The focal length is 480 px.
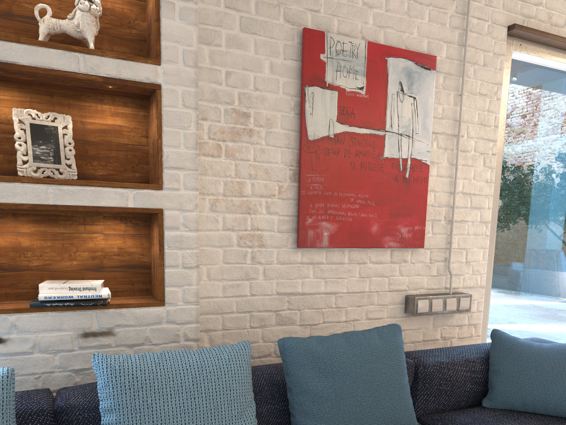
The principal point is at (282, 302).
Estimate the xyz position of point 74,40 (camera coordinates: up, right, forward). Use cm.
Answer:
(96, -76, 176)

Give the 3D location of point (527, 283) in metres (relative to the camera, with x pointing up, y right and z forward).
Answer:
(0.12, 1.58, 3.11)

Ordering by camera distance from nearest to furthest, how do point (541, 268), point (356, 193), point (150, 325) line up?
point (150, 325) → point (356, 193) → point (541, 268)

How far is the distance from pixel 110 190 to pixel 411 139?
149cm

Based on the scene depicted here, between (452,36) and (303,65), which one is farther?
(452,36)

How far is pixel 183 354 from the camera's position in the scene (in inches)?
62.5

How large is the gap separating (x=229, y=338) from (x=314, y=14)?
1488 millimetres

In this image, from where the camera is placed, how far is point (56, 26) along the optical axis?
1644 millimetres

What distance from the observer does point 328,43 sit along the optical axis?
2.15 metres

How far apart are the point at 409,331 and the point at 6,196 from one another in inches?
77.9

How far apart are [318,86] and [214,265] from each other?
0.93 meters

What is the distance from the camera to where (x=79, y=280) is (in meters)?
1.84

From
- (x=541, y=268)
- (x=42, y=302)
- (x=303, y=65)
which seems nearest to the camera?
(x=42, y=302)

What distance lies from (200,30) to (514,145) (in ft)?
6.47

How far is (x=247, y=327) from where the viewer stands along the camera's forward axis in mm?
2221

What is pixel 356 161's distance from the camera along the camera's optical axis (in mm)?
2295

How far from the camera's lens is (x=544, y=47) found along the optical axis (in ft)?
9.14

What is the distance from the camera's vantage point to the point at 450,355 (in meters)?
2.25

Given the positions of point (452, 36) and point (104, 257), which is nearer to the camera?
point (104, 257)

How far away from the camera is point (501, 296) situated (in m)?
3.03

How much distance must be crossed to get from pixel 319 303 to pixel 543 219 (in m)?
1.74

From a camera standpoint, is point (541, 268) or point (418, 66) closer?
point (418, 66)

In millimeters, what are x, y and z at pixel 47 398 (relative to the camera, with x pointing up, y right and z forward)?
(-315, -772, 1581)
